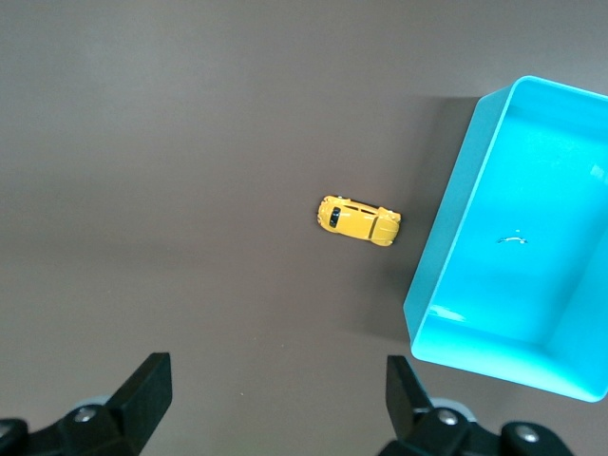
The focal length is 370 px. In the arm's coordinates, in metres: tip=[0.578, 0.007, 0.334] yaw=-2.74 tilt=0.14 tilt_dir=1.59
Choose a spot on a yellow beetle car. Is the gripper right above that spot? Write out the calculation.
Yellow beetle car: pixel (343, 216)
Where the gripper would land: (308, 213)
Gap right in the picture ≈ 0.045 m
Gap up in the picture ≈ 0.003 m
Picture right, in the arm's axes = (cos(yaw), sin(yaw)) = (cos(-2.74), sin(-2.74)) = (-0.920, -0.391)
Picture up, in the arm's axes = (-sin(yaw), cos(yaw)) = (0.391, -0.920)
Move = gap right × picture right + gap up × picture up = 0.045 × (-0.920, -0.391) + 0.003 × (0.391, -0.920) = (-0.040, -0.020) m
Target = tip + move = (0.578, 0.007) + (-0.040, -0.020) = (0.538, -0.013) m
Distance to move = √((-0.040)² + (-0.020)²) = 0.045 m
Lined up (within 0.02 m)? 0.045 ≥ 0.02, so no
